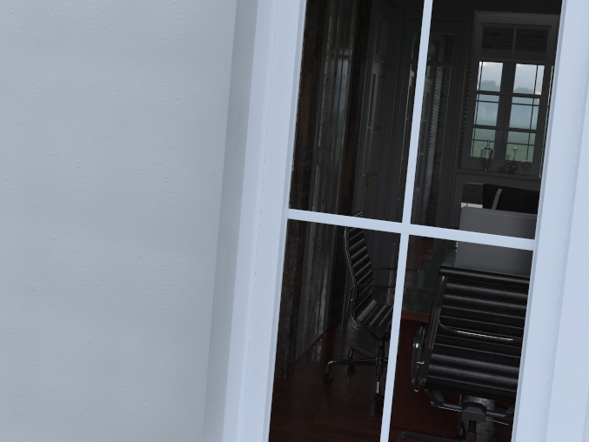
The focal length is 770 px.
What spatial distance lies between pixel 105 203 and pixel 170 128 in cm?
27

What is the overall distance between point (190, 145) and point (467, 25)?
5.56 metres

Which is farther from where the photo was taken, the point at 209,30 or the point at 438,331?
the point at 438,331

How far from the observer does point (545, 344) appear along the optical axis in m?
1.60

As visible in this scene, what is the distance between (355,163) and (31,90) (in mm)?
4036

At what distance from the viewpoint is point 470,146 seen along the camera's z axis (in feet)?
24.2

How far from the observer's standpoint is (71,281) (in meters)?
2.05

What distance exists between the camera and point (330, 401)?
445 centimetres

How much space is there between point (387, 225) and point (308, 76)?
2905mm

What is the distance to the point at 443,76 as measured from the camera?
10713 mm

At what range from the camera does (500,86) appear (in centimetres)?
726

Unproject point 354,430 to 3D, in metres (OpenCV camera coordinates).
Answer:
(0.31, 1.09, 4.09)

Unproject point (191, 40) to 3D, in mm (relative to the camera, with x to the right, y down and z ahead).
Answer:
(-253, -445, 1875)

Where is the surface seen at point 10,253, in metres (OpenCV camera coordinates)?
(-0.77, 0.09, 2.10)

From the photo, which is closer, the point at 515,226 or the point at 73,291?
the point at 73,291

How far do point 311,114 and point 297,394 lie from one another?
1635 mm

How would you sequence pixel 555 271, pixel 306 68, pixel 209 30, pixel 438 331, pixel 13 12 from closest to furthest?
pixel 555 271
pixel 209 30
pixel 13 12
pixel 438 331
pixel 306 68

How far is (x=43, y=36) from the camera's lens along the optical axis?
199 centimetres

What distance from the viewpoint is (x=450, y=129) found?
7.09 m

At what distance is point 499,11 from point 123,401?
6.22 m

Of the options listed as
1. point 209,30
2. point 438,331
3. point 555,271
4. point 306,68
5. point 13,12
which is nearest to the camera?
point 555,271

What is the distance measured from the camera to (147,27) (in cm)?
191

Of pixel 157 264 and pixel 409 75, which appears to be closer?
pixel 157 264
